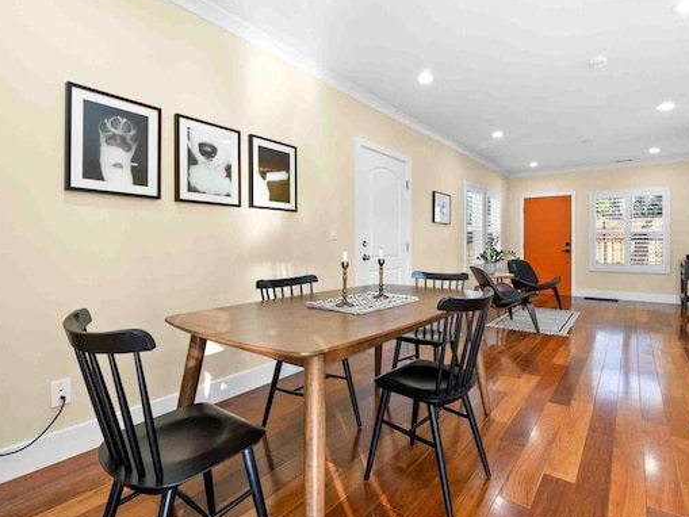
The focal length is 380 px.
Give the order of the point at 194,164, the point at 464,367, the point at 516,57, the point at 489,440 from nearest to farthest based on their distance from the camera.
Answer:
the point at 464,367 → the point at 489,440 → the point at 194,164 → the point at 516,57

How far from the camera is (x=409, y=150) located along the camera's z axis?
4473 millimetres

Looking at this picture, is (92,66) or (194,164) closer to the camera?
(92,66)

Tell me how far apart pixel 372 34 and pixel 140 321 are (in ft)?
7.79

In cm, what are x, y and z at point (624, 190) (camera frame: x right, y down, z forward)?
(503, -123, 636)

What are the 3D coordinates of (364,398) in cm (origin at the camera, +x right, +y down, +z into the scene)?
(15, 93, 256)

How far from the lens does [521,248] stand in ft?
24.4

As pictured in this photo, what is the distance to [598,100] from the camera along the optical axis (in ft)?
12.0

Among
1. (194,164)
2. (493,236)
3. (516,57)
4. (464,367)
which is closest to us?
(464,367)

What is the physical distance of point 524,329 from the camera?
4299 mm

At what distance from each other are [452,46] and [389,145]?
145 centimetres

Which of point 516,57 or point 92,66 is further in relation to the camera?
point 516,57

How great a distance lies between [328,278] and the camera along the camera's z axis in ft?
11.1

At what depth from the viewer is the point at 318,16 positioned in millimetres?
2484

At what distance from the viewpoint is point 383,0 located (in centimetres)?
227

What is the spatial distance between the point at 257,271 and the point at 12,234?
1315mm

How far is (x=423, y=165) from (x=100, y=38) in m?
3.51

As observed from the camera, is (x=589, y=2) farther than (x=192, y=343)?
Yes

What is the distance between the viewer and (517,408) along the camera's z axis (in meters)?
2.32

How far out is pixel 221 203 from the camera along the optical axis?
102 inches

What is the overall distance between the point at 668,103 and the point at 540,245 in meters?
3.88

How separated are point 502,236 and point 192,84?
21.3ft

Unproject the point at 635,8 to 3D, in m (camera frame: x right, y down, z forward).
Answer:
(1.82, -1.56, 2.18)
